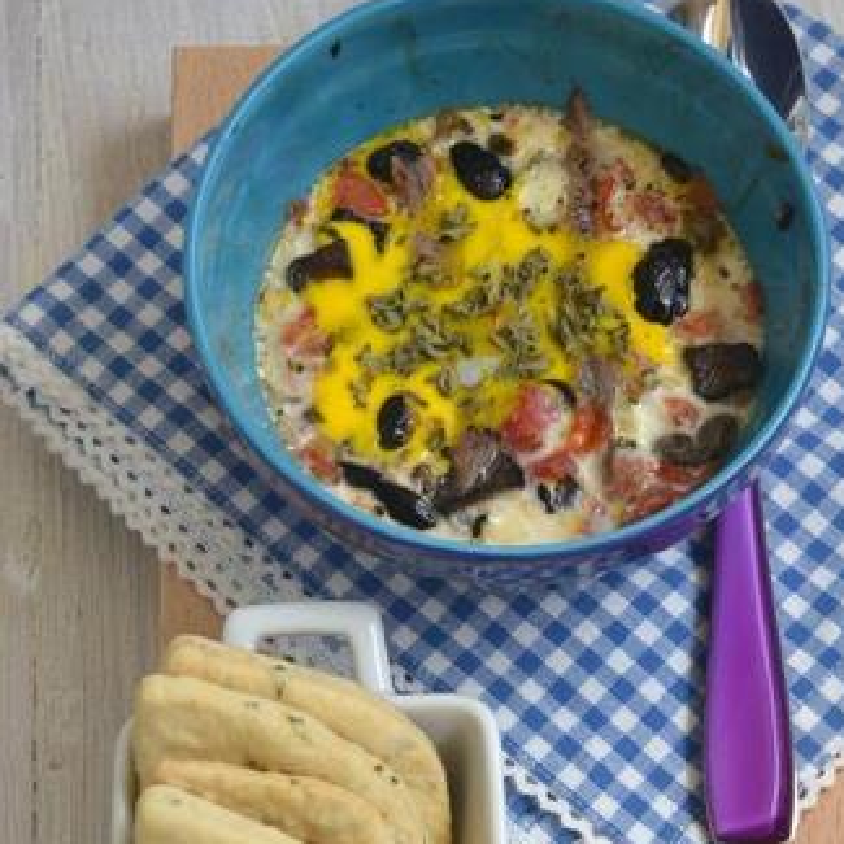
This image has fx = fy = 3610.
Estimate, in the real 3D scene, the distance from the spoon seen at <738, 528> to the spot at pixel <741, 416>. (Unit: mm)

Around 30 millimeters

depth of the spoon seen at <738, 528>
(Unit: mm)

Around 813 millimeters

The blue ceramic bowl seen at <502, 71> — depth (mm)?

Around 819 millimeters

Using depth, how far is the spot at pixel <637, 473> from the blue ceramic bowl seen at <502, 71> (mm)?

Around 102 millimeters

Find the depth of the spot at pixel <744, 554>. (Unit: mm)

Around 811 millimeters

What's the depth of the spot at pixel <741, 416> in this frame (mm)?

Around 795 millimeters

